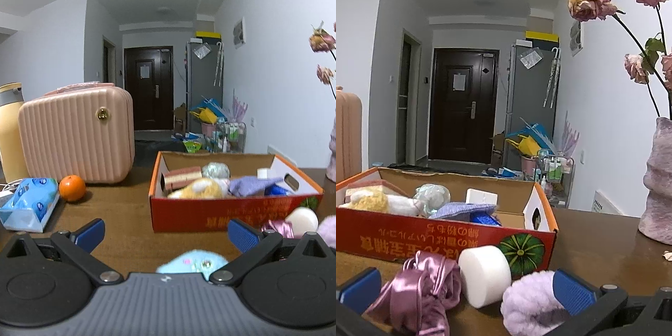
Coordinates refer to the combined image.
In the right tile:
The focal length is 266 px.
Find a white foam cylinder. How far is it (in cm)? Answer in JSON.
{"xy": [485, 276], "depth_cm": 23.6}
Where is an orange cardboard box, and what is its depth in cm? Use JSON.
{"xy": [411, 236], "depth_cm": 30.5}
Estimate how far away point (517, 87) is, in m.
2.693
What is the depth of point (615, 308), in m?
0.071
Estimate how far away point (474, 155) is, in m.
4.794
